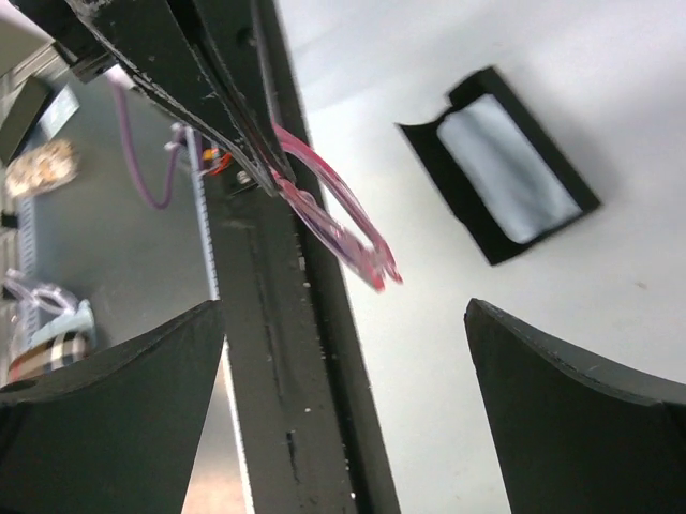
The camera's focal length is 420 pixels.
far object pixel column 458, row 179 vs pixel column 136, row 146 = Pixel column 136, row 146.
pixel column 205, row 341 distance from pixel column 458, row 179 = 314 mm.
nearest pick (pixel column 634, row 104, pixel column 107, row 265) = Pixel column 634, row 104.
